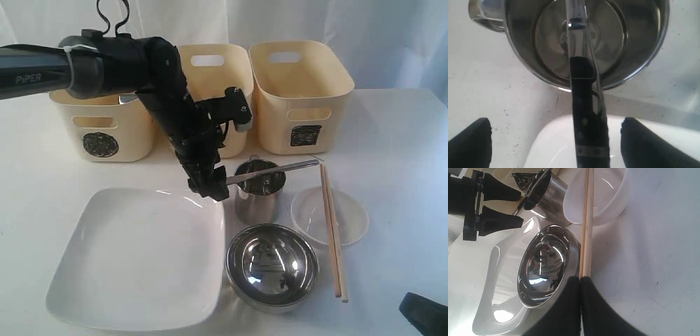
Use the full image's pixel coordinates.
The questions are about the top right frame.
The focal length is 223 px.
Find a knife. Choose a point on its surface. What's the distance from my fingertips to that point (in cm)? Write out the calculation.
Where the fingertips would meet: at (556, 133), depth ≈ 12.0 cm
Knife: at (587, 111), depth ≈ 10.2 cm
Forward = object depth − fingertip depth = 10.2 − 12.0 = -1.8 cm
Right of the fingertips ≈ 1.4 cm
Down from the fingertips ≈ -1.5 cm
Distance = √(forward² + right² + down²) = √((-1.8)² + 1.4² + (-1.5)²) = 2.7 cm
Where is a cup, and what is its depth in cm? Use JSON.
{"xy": [545, 34], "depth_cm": 18.9}
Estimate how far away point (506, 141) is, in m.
0.192
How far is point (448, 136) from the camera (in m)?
0.196
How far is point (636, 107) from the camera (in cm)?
18.6
